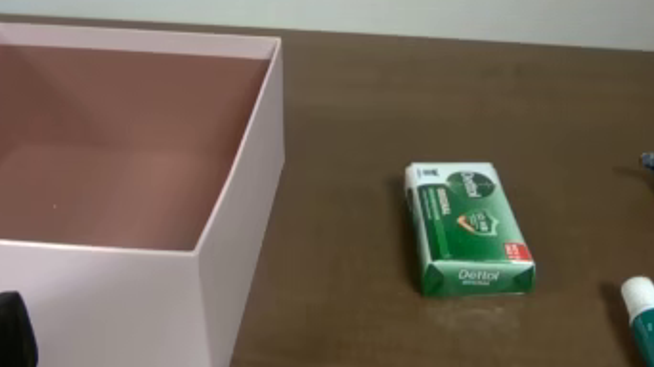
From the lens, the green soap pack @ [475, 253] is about 31.5 centimetres away.
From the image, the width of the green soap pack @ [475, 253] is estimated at 5.4 centimetres.
